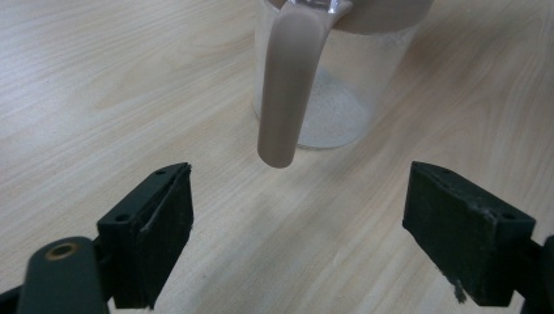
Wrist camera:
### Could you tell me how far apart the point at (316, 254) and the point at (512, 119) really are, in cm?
18.6

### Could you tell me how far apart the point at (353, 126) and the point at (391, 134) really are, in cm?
3.9

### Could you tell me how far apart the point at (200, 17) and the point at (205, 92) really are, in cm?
10.0

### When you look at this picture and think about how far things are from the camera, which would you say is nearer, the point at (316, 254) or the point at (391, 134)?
point at (316, 254)

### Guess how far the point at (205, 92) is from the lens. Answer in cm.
19.3

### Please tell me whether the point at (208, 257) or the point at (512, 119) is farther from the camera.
point at (512, 119)

